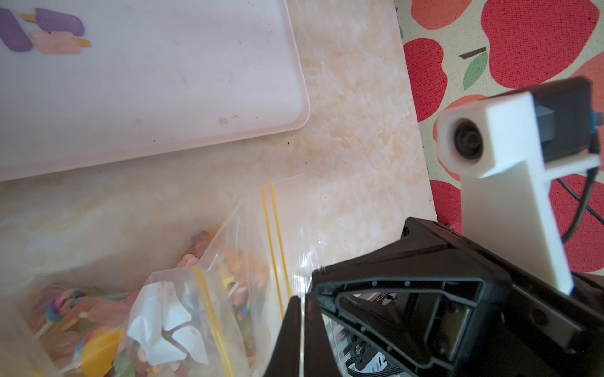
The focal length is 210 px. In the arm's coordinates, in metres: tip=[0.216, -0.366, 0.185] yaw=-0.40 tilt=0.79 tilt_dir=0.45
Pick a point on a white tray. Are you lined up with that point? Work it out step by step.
White tray: at (185, 75)
Where the gripper would land if it went straight down: (213, 246)
Offset right in the image ≈ -0.036 m
Offset up in the image ≈ 0.174 m
Image right, in the arm's axes = (cos(yaw), sin(yaw)) = (cos(-0.40), sin(-0.40)) = (0.921, -0.389)
Image up, in the arm's axes = (-sin(yaw), cos(yaw)) = (0.389, 0.921)
Move = offset right × image right + offset up × image up = -0.036 × (0.921, -0.389) + 0.174 × (0.389, 0.921) = (0.035, 0.174) m
Target = tip + move = (0.216, -0.366) + (0.035, 0.174) = (0.251, -0.192) m
Length of the move = √(0.035² + 0.174²) = 0.177 m
Lined up (within 0.02 m)? 0.177 ≥ 0.02, so no
